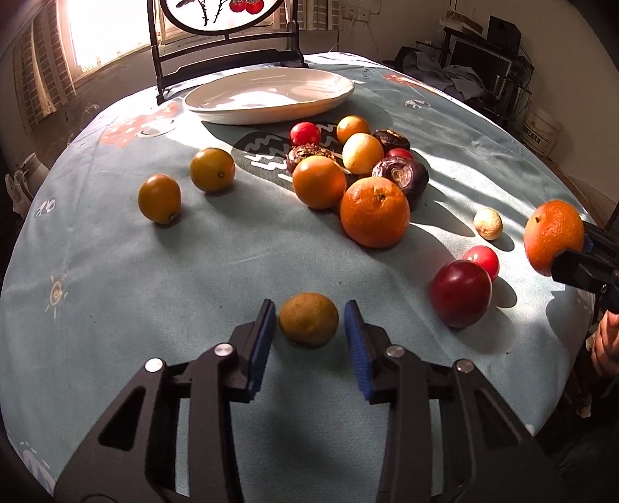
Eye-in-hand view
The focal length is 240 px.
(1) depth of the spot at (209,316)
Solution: 0.12 m
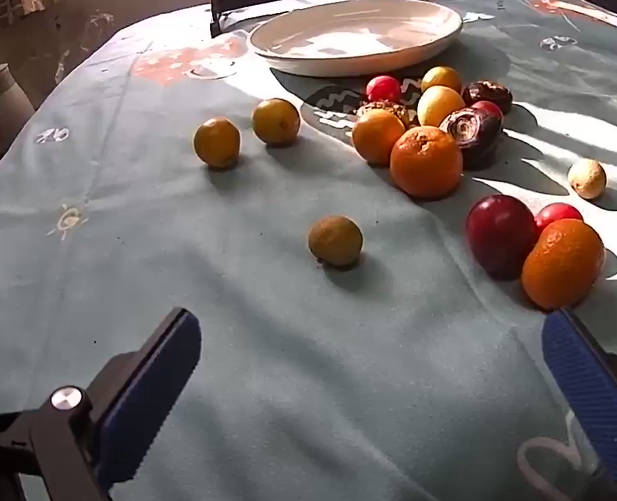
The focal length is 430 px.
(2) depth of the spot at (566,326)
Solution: 0.09 m
